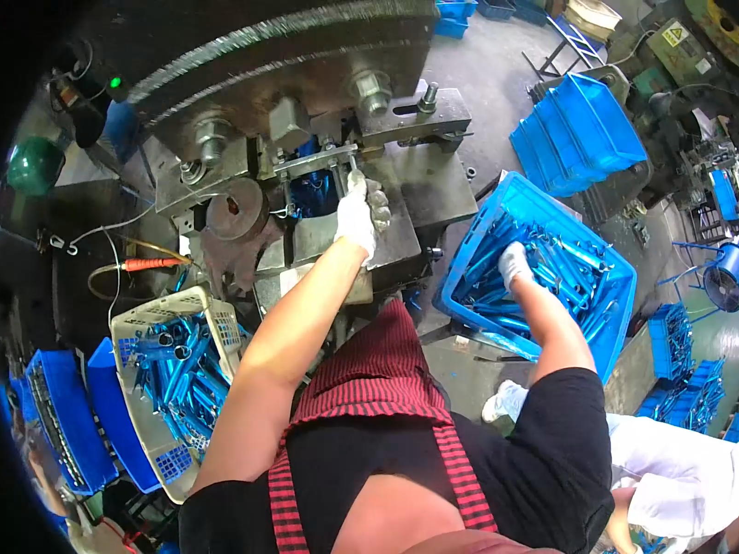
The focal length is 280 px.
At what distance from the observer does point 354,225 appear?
0.37 metres

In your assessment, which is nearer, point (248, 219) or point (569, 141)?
point (248, 219)

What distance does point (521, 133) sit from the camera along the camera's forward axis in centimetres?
129.3

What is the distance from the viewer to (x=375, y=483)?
0.18 m

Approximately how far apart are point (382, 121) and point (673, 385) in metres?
2.25

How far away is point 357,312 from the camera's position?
1273mm

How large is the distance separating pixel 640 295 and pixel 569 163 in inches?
52.33

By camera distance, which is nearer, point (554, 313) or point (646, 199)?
point (554, 313)

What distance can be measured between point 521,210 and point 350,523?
0.73 meters

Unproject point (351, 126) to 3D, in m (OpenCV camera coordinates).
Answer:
(-0.040, -0.265, 0.451)

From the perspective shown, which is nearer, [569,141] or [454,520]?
[454,520]

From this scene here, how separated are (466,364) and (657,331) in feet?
4.42

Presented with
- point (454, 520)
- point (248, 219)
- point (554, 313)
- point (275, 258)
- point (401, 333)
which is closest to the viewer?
point (454, 520)

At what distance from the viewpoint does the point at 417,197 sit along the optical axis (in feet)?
1.77

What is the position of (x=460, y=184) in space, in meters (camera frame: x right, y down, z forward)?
(0.183, -0.195, 0.543)

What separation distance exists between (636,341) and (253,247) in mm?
1978

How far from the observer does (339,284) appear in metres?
0.36

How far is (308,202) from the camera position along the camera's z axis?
127.5 cm

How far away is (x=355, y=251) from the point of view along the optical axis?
1.213ft

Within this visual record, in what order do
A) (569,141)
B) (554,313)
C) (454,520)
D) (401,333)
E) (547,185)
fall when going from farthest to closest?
(547,185) > (569,141) > (401,333) > (554,313) > (454,520)

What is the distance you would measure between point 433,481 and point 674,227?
3.02m

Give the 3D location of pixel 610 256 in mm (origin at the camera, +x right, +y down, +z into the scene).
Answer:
(619, -63, 537)

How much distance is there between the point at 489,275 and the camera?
65.0 cm
